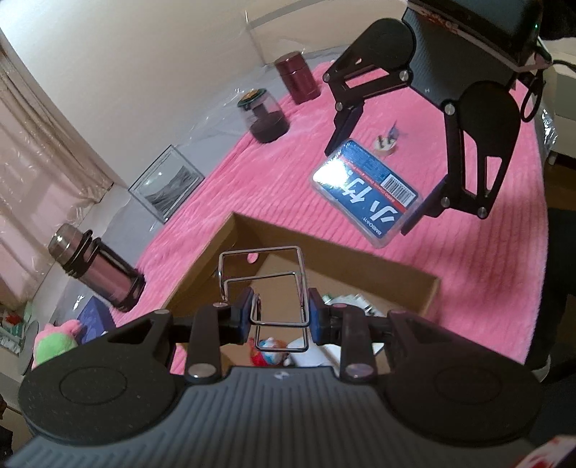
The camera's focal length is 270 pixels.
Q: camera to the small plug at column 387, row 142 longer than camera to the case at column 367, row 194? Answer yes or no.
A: yes
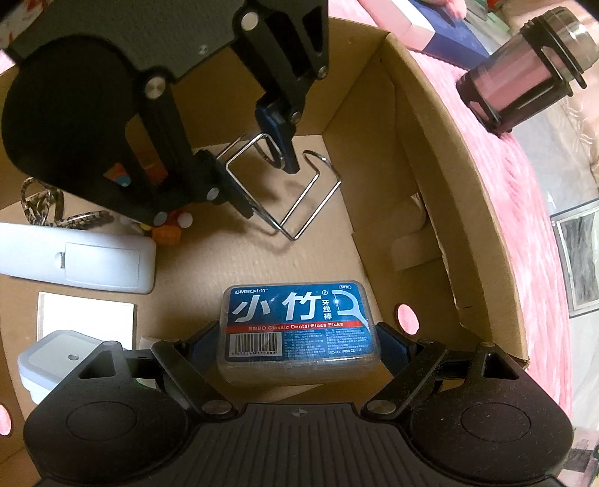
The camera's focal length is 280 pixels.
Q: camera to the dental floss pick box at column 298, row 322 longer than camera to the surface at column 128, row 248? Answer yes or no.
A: no
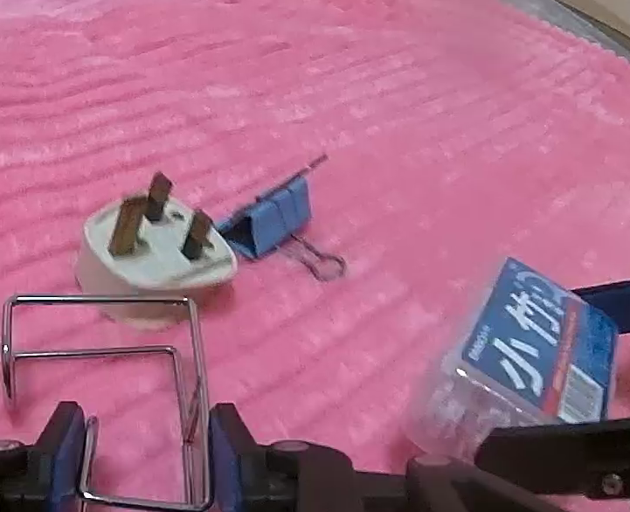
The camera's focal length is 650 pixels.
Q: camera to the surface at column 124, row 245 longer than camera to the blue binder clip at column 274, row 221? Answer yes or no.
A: no
